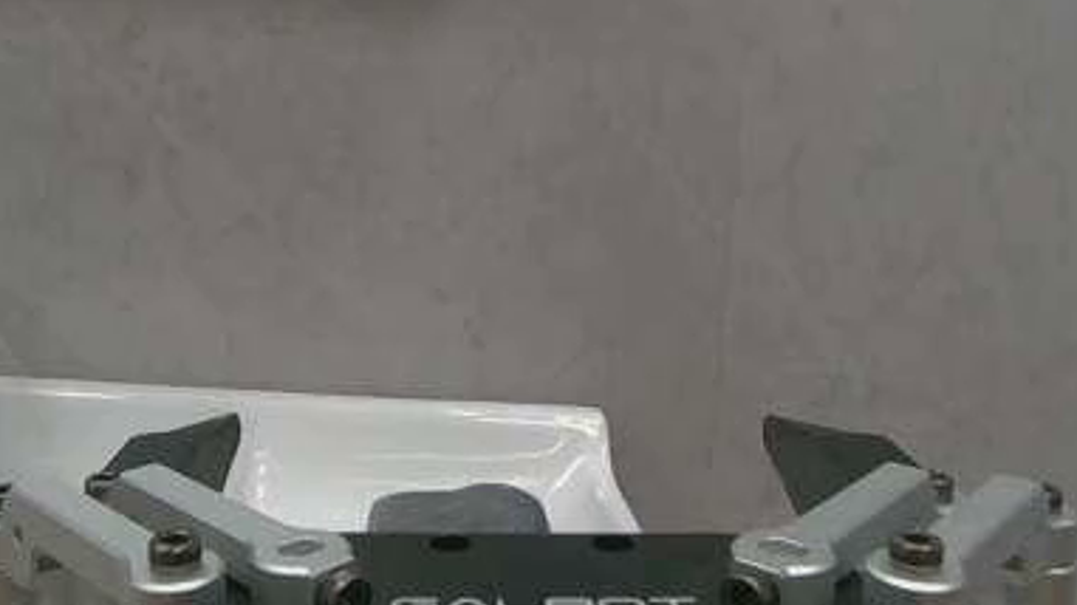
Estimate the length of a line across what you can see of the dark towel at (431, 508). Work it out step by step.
True size: about 9.4 cm
Opposite edges: (371, 508), (541, 508)
Size in the image = 541 - 371 = 170 px
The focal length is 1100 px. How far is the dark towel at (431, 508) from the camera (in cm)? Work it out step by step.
Depth = focal length * true size / size in the image = 1100 * 9.4 / 170 = 60.8 cm
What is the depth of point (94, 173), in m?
0.680
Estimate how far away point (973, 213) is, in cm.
71.7
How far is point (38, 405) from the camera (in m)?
0.665
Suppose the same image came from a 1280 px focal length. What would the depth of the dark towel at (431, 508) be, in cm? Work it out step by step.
Depth = focal length * true size / size in the image = 1280 * 9.4 / 170 = 70.8 cm
